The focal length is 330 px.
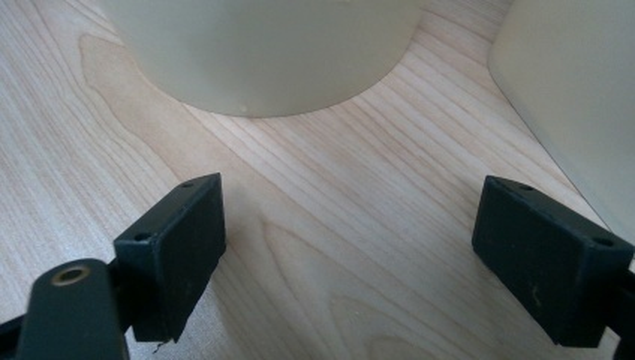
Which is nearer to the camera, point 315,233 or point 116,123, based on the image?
point 315,233

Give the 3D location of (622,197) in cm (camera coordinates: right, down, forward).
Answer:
(9.2, 0.5, 9.7)

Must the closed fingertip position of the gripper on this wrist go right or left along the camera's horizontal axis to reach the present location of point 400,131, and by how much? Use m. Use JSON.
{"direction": "right", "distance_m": 0.022}

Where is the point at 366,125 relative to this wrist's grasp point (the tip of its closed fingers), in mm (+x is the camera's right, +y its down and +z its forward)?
(10, -27, 11)

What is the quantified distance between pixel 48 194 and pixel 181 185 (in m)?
0.07

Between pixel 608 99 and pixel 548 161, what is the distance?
2.8 cm

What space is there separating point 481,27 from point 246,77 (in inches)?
4.47

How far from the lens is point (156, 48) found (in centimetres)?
10.7

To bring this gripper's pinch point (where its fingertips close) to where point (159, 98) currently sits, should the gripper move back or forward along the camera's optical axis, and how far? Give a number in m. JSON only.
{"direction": "forward", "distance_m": 0.018}

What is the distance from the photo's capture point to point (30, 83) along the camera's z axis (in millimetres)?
135

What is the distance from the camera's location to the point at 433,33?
0.15 m

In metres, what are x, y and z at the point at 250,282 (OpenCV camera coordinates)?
(-0.020, 0.030, 0.096)

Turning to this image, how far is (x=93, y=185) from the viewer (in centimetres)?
11.2

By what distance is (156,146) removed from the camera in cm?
12.0

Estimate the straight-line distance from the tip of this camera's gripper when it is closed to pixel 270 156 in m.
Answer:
0.03

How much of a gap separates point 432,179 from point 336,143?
0.118 ft

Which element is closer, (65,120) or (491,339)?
(491,339)

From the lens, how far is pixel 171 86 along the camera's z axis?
12.4cm

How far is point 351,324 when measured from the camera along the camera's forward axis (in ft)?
0.30

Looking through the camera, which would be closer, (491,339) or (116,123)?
(491,339)

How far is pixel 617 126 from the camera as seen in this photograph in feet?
0.30

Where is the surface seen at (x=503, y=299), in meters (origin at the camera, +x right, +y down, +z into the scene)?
(0.054, 0.034, 0.093)

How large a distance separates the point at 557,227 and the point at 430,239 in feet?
0.14

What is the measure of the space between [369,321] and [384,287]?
0.035 ft

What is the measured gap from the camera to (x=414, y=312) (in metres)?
0.09
